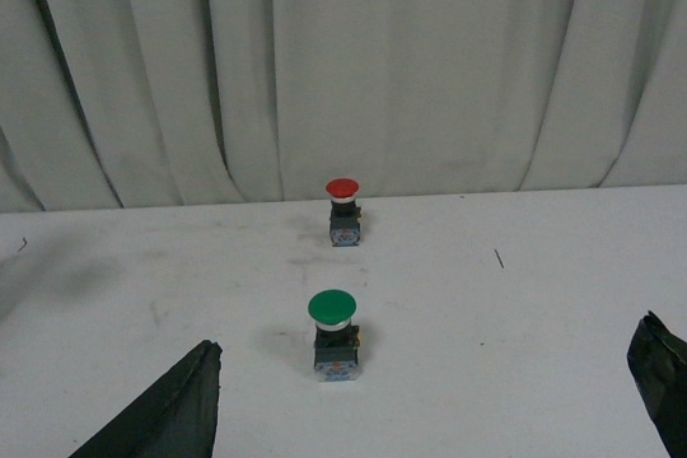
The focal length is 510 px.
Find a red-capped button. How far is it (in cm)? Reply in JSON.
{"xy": [341, 187], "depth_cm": 58.3}
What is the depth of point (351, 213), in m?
0.59
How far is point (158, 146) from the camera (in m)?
0.65
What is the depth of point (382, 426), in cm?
39.3
